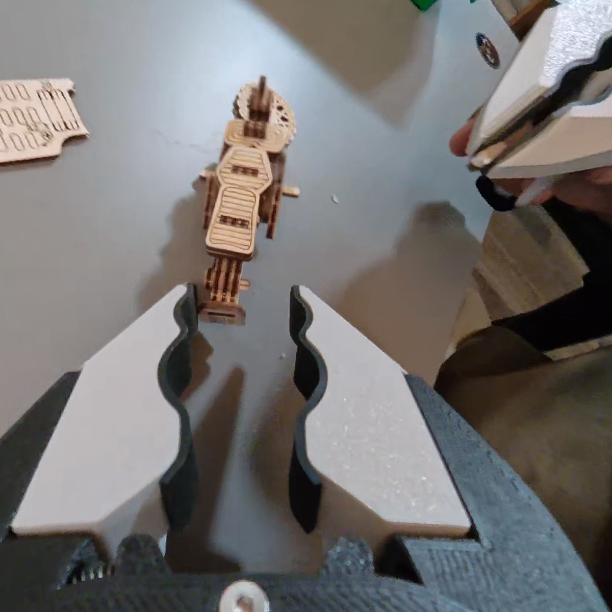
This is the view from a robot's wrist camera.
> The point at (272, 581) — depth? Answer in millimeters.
51 millimeters.
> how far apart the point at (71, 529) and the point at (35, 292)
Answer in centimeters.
9.0 centimeters.
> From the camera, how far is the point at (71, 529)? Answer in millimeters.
56 millimeters.
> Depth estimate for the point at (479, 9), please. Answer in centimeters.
41.3 centimeters.
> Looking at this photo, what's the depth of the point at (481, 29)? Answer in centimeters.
40.1 centimeters.
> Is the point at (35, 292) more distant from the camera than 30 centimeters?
Nope.
